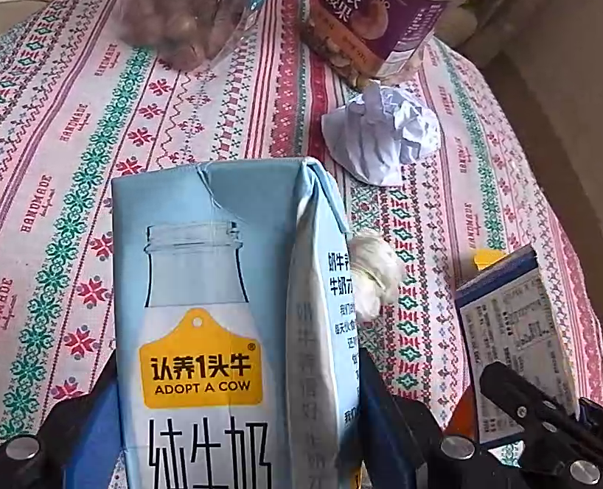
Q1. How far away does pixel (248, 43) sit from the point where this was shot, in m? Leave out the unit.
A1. 0.366

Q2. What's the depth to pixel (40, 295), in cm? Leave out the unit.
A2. 21.3

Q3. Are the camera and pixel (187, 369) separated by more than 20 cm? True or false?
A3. false

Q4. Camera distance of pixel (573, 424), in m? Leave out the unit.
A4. 0.150

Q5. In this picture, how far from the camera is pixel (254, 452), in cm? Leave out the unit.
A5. 9.5

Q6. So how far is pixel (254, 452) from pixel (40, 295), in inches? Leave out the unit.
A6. 7.0

